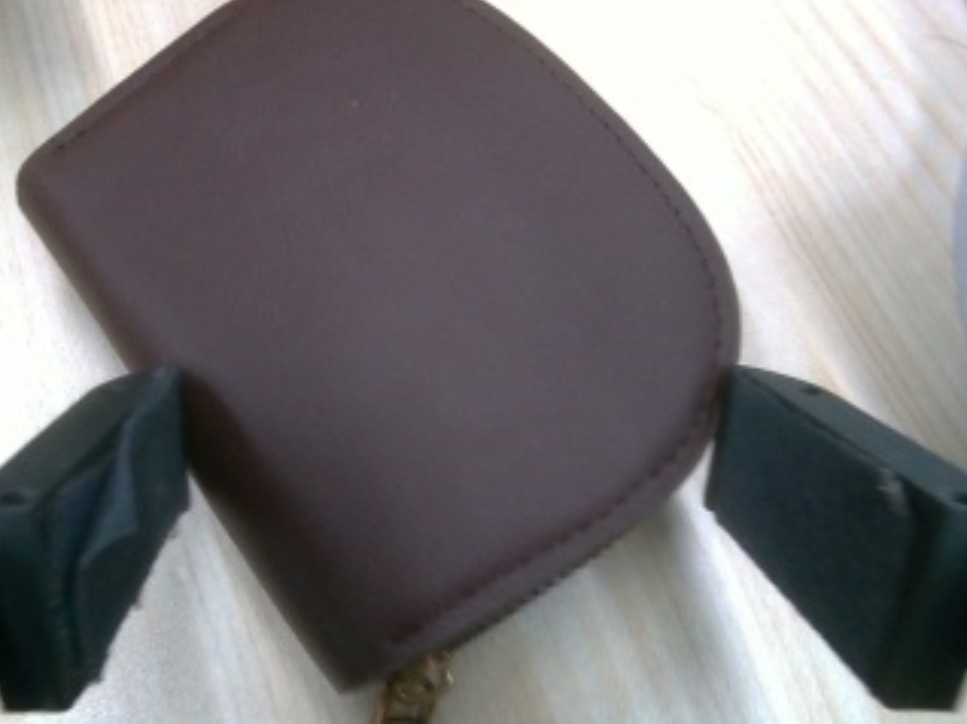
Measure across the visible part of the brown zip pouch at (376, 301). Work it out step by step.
Actual size: about 8.2 cm
Endpoints: (186, 429), (631, 132)
Apparent size = sqrt((631 - 186)^2 + (429 - 132)^2) = 535 px
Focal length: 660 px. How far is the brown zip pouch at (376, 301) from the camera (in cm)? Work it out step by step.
Distance from the camera = focal length * actual size / apparent size = 660 * 8.2 / 535 = 10.1 cm
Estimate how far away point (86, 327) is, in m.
0.13
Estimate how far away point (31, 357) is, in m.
0.12
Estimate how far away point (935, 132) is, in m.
0.14
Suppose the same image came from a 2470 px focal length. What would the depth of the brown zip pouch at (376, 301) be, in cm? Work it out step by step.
Distance from the camera = focal length * actual size / apparent size = 2470 * 8.2 / 535 = 37.9 cm
